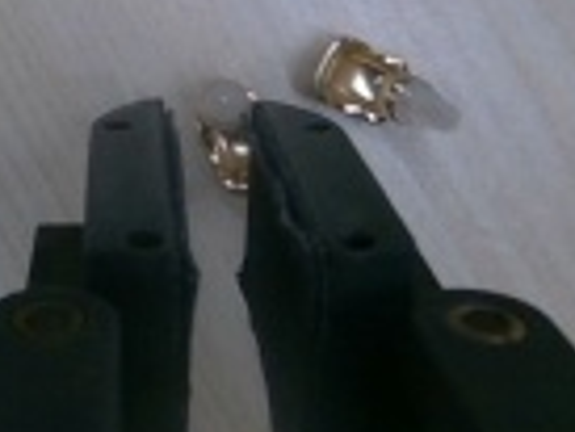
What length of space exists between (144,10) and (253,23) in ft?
0.05

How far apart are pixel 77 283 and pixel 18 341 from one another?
1.1 centimetres

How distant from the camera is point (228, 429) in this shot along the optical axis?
13.4 cm

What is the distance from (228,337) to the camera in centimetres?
13.1

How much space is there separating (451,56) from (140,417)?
7.0cm

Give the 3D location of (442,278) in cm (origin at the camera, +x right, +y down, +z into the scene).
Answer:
(2.1, 0.8, 13.4)

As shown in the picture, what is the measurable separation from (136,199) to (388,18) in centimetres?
5.5

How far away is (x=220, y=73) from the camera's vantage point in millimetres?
121

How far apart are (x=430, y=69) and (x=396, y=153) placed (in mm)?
12

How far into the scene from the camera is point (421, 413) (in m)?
0.07

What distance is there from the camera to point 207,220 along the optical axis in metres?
0.13

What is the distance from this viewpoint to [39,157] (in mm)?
120

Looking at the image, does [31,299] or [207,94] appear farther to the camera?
[207,94]

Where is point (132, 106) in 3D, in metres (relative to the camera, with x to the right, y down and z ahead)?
(-0.020, -0.014, 0.116)

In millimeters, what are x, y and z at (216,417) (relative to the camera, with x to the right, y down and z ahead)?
(-11, 29, 134)

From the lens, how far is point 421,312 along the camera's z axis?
7.5cm

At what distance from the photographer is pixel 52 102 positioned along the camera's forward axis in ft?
0.39

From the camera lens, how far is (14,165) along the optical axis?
12.0 cm

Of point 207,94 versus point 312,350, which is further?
point 207,94

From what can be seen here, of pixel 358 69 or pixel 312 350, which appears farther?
pixel 358 69

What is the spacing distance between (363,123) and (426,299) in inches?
2.08
